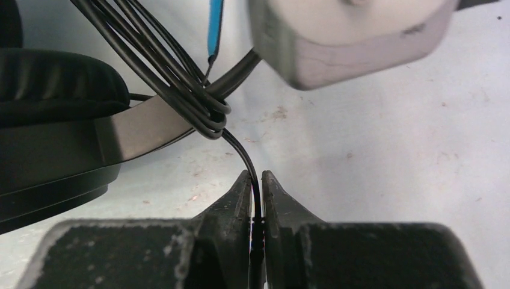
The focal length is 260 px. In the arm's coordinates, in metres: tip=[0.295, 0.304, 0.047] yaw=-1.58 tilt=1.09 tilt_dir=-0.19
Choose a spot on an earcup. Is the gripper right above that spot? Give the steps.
Earcup: pixel (61, 87)
Where the gripper would land: (238, 178)
Gap right in the picture ≈ -0.084 m
Gap up in the picture ≈ 0.026 m
Picture right, in the arm's axes = (cos(yaw), sin(yaw)) = (cos(-1.58), sin(-1.58)) = (-0.009, -1.000)
Picture up, in the arm's axes = (-sin(yaw), cos(yaw)) = (1.000, -0.009)
Move = gap right × picture right + gap up × picture up = -0.084 × (-0.009, -1.000) + 0.026 × (1.000, -0.009) = (0.027, 0.084) m
Goal = tip + move = (0.295, 0.304) + (0.027, 0.084) = (0.322, 0.388) m
Distance to move = √(0.027² + 0.084²) = 0.088 m
Lined up (within 0.02 m)? 0.088 ≥ 0.02, so no
